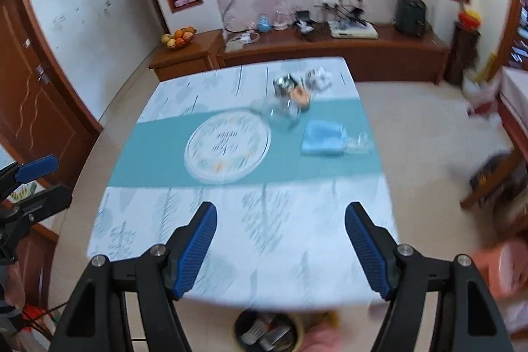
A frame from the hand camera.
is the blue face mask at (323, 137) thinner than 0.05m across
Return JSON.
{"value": false}
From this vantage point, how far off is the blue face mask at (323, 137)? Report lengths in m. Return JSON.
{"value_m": 0.433}
